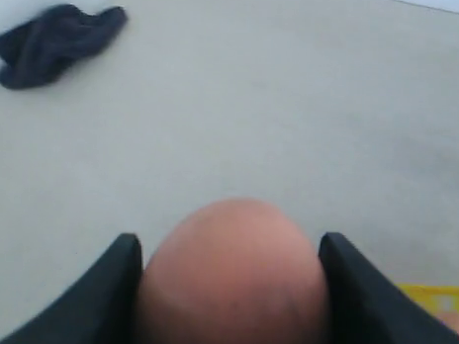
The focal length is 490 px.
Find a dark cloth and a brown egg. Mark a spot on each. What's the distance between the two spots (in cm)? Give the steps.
Dark cloth: pixel (39, 49), depth ≈ 67.8 cm
Brown egg: pixel (231, 312), depth ≈ 9.3 cm
Difference in the image plane ≈ 31.0 cm
Depth difference = 67.8 − 9.3 = 58.5 cm
Straight-line distance = √(difference in the image plane² + depth difference²) = √(31.0² + 58.5²) = 66.2 cm
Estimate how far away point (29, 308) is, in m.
0.446
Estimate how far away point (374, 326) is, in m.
0.079
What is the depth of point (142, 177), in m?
0.519
